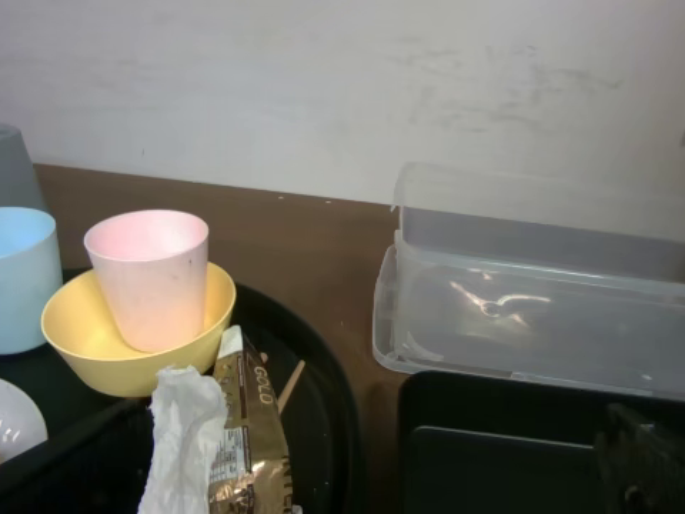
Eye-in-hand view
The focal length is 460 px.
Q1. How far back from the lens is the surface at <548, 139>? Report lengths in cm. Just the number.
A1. 55.2

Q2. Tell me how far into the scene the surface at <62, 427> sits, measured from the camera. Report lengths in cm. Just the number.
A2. 29.1

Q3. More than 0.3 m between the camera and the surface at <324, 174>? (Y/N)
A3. Y

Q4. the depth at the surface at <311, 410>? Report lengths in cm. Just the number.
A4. 30.8

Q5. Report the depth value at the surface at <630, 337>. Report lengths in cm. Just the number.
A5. 31.1

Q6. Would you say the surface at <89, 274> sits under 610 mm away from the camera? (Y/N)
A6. Y

